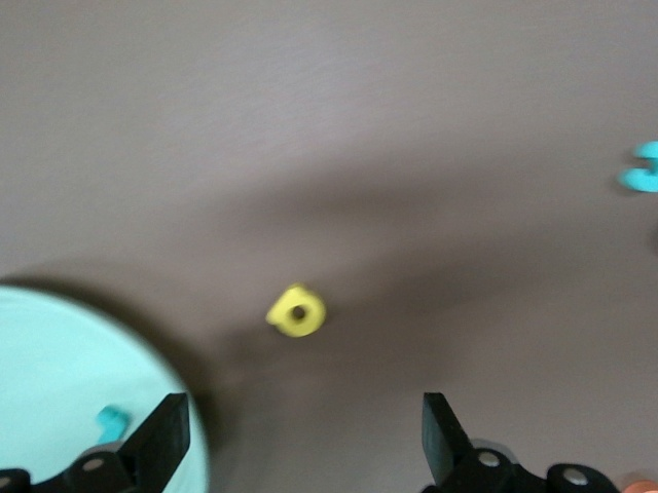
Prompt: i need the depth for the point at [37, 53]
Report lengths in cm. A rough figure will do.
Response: 19 centimetres

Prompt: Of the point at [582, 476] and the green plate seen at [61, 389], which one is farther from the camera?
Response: the green plate seen at [61, 389]

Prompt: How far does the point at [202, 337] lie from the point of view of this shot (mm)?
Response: 221 millimetres

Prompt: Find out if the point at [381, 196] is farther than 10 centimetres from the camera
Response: yep

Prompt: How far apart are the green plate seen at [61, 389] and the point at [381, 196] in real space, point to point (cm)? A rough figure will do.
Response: 21 centimetres

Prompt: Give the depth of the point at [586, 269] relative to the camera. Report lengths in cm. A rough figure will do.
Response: 22 centimetres

